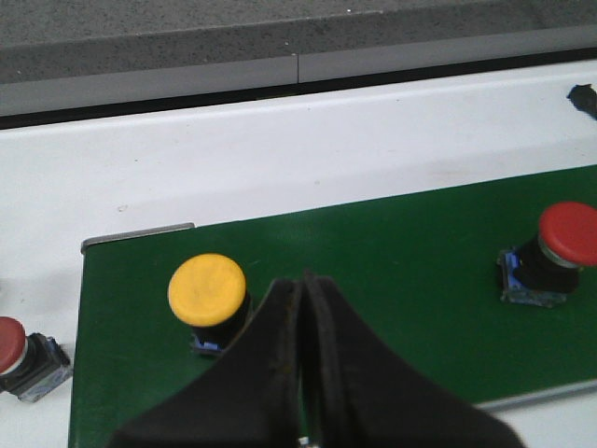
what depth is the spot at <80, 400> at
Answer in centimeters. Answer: 26.7
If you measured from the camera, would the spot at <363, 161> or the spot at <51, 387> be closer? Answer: spot at <51, 387>
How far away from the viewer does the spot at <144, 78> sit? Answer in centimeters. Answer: 44.3
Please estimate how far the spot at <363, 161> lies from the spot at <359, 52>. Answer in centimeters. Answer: 10.9
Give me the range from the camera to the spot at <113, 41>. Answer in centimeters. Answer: 39.6
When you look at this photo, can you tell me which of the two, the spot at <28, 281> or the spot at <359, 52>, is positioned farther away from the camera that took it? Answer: spot at <359, 52>
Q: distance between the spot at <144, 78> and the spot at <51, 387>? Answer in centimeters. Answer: 27.7
